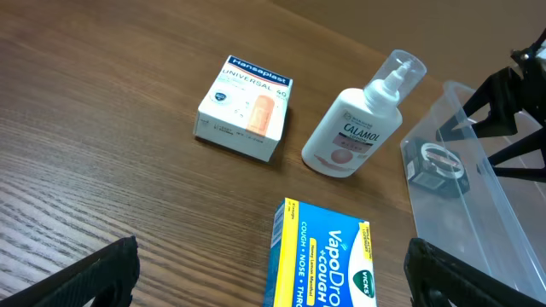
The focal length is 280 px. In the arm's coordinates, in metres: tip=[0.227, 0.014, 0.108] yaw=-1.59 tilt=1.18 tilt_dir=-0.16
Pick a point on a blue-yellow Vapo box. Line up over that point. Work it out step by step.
Blue-yellow Vapo box: at (321, 263)
Spot straight below the gripper: below the image
Offset right in the image ≈ 0.070 m
Offset up in the image ≈ 0.033 m
Image right, in the arm's axes = (cos(yaw), sin(yaw)) = (cos(-1.59), sin(-1.59)) = (-0.019, -1.000)
Image up, in the arm's axes = (-sin(yaw), cos(yaw)) = (1.000, -0.019)
Move = offset right × image right + offset up × image up = 0.070 × (-0.019, -1.000) + 0.033 × (1.000, -0.019) = (0.032, -0.071) m
New position = tip + move = (0.227, 0.014) + (0.032, -0.071) = (0.259, -0.057) m
Distance to move = √(0.032² + (-0.071)²) = 0.078 m
Already lined up (within 0.02 m)? 0.078 ≥ 0.02, so no
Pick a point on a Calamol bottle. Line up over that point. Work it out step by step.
Calamol bottle: at (361, 120)
Spot straight below the gripper: below the image
Offset right in the image ≈ 0.095 m
Offset up in the image ≈ 0.141 m
Image right, in the arm's axes = (cos(yaw), sin(yaw)) = (cos(-1.59), sin(-1.59)) = (-0.019, -1.000)
Image up, in the arm's axes = (-sin(yaw), cos(yaw)) = (1.000, -0.019)
Move = offset right × image right + offset up × image up = 0.095 × (-0.019, -1.000) + 0.141 × (1.000, -0.019) = (0.139, -0.098) m
New position = tip + move = (0.227, 0.014) + (0.139, -0.098) = (0.366, -0.084) m
Distance to move = √(0.139² + (-0.098)²) = 0.170 m
Already lined up (within 0.02 m)? 0.170 ≥ 0.02, so no
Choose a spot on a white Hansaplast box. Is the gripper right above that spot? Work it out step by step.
White Hansaplast box: at (241, 111)
Spot straight below the gripper: below the image
Offset right in the image ≈ -0.001 m
Offset up in the image ≈ 0.165 m
Image right, in the arm's axes = (cos(yaw), sin(yaw)) = (cos(-1.59), sin(-1.59)) = (-0.019, -1.000)
Image up, in the arm's axes = (-sin(yaw), cos(yaw)) = (1.000, -0.019)
Move = offset right × image right + offset up × image up = -0.001 × (-0.019, -1.000) + 0.165 × (1.000, -0.019) = (0.165, -0.002) m
New position = tip + move = (0.227, 0.014) + (0.165, -0.002) = (0.392, 0.012) m
Distance to move = √(0.165² + (-0.002)²) = 0.165 m
Lined up (within 0.02 m)? 0.165 ≥ 0.02, so no
